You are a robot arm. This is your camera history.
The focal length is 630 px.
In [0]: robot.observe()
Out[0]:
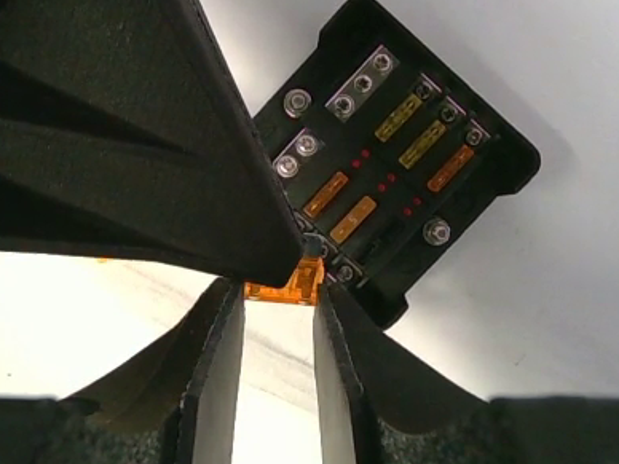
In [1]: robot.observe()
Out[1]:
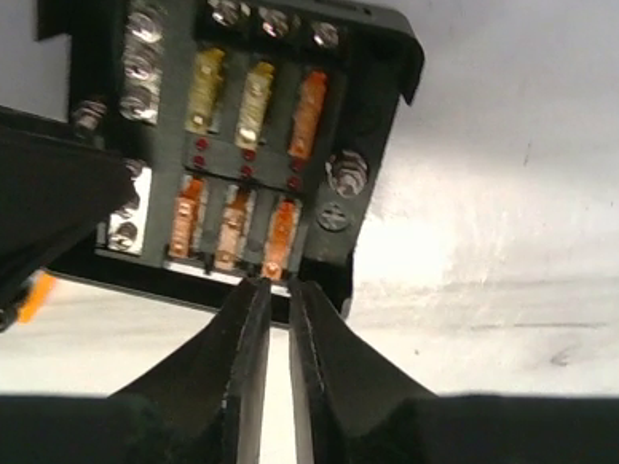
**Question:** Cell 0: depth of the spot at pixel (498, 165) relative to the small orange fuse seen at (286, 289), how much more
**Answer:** 3.1 inches.

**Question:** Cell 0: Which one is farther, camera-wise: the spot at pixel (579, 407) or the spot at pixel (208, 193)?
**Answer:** The spot at pixel (208, 193).

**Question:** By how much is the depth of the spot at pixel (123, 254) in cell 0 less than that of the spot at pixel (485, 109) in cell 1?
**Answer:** 2.2 inches.

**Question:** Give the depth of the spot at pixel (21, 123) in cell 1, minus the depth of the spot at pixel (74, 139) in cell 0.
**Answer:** 2.0 inches.

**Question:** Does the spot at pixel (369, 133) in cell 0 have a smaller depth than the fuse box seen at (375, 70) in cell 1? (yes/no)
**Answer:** No.

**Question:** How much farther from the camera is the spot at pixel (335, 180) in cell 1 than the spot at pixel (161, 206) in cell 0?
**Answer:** 1.7 inches.

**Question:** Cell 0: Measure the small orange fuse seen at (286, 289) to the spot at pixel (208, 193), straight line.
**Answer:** 1.3 inches.

